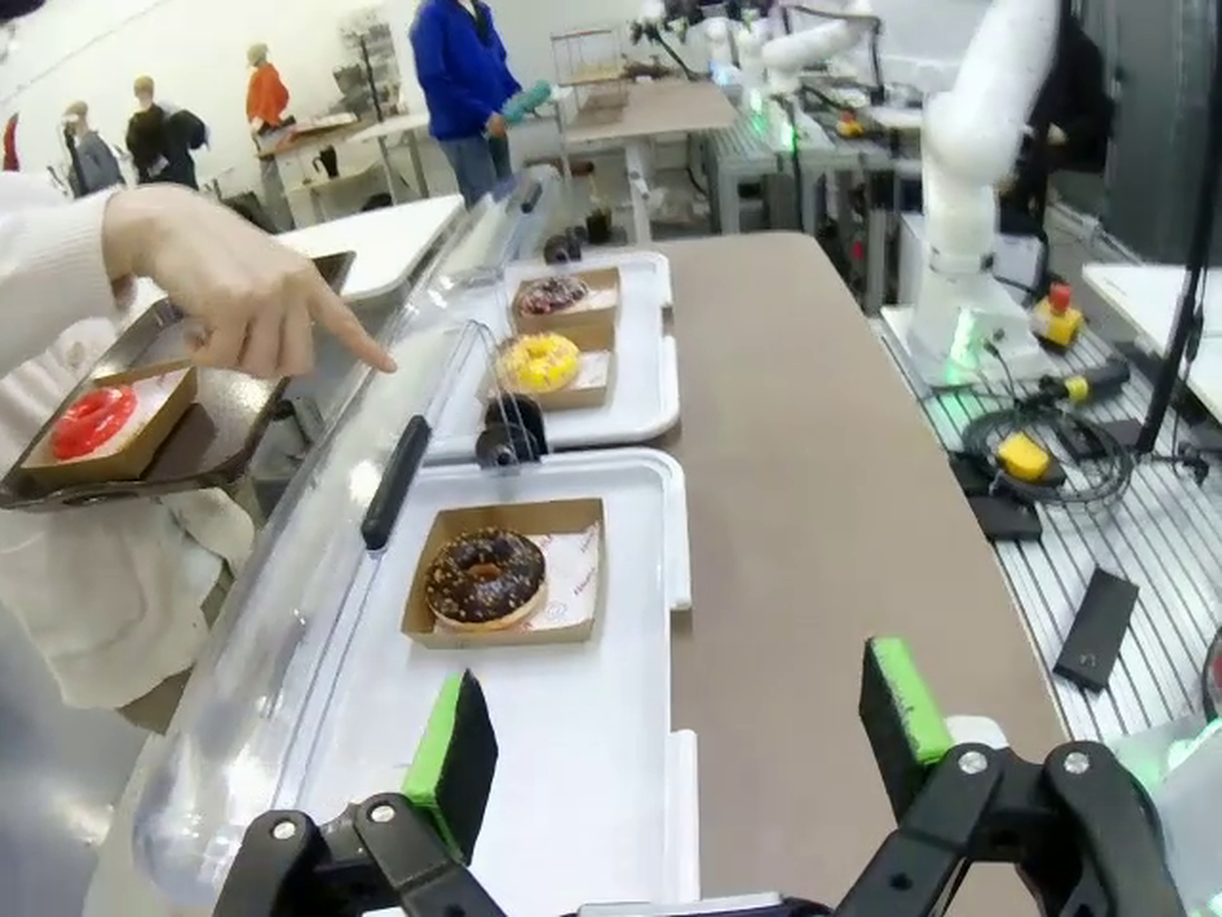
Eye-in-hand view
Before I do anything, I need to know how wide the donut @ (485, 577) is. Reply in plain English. Edge to edge, the donut @ (485, 577) spans 0.091 m.
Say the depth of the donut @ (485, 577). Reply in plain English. The scene depth at the donut @ (485, 577) is 0.506 m.
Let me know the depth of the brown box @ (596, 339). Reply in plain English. The z-distance from the camera to the brown box @ (596, 339) is 0.805 m.
